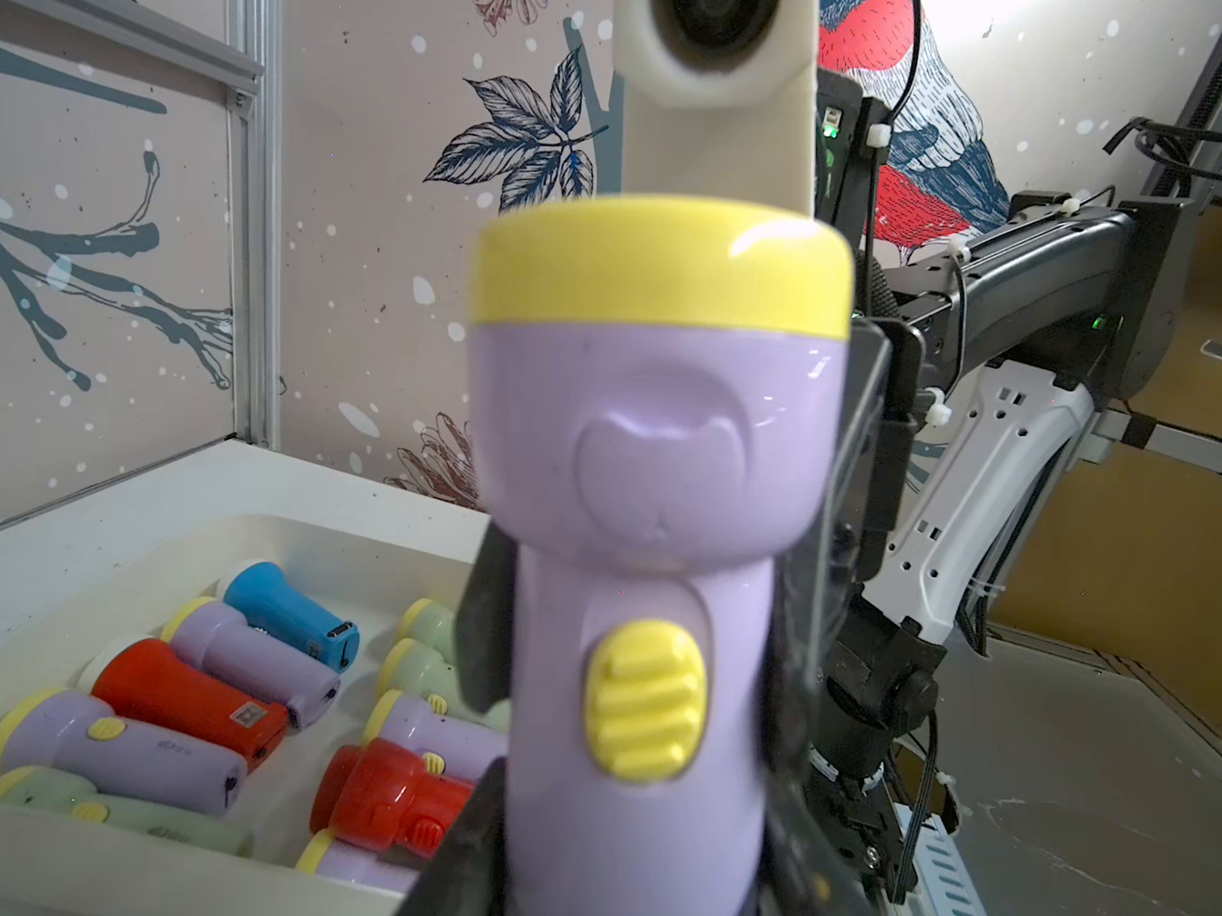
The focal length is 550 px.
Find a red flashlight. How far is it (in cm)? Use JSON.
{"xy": [136, 676], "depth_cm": 34.1}
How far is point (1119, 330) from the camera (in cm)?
34.2
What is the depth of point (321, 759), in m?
0.364
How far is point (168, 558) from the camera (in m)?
0.397
